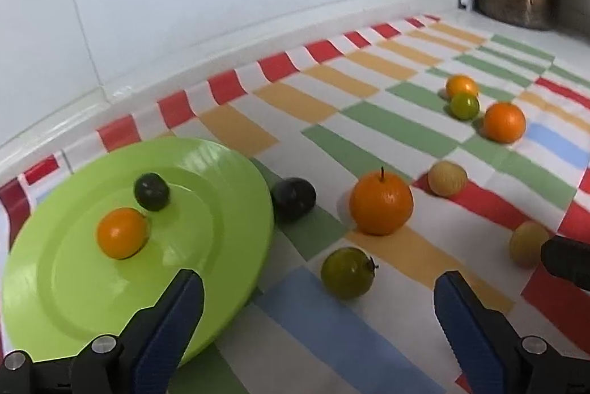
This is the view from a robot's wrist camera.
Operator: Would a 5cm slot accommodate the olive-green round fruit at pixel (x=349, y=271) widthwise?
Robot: Yes
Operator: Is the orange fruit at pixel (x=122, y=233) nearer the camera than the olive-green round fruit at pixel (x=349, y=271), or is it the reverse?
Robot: olive-green round fruit
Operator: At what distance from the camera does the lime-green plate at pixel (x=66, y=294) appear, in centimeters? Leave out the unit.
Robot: 18.3
